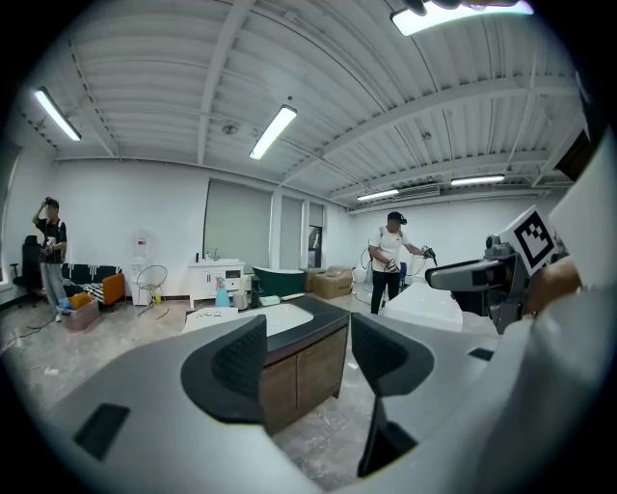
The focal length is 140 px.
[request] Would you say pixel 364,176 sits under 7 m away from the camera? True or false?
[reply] True
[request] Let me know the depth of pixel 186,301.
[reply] 2.14 m
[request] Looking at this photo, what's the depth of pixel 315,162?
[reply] 2.45 m
